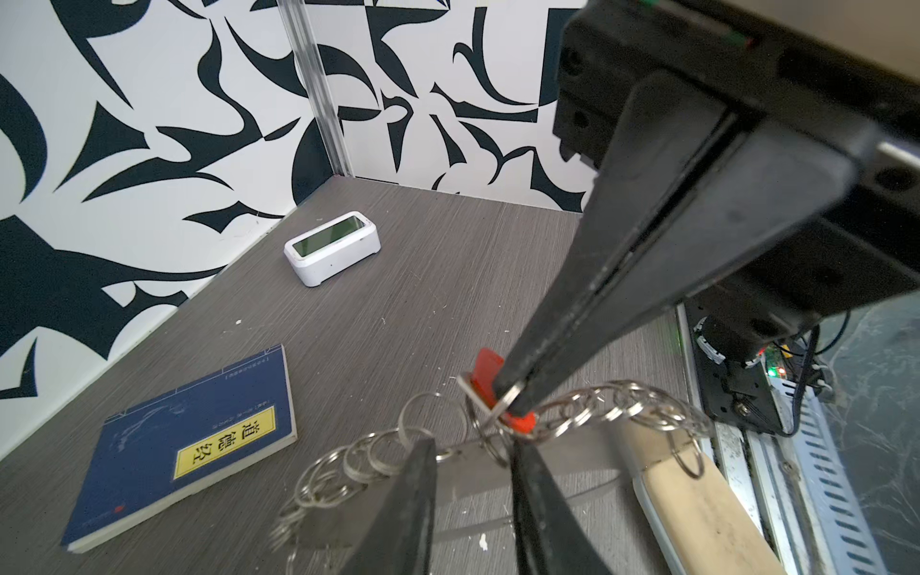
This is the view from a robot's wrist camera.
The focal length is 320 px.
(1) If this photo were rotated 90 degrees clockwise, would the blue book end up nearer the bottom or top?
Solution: top
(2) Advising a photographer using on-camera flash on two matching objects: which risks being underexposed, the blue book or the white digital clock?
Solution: the white digital clock
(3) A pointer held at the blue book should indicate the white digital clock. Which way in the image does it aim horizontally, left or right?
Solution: right
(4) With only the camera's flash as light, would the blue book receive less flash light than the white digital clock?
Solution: no
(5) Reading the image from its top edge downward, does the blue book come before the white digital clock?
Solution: no
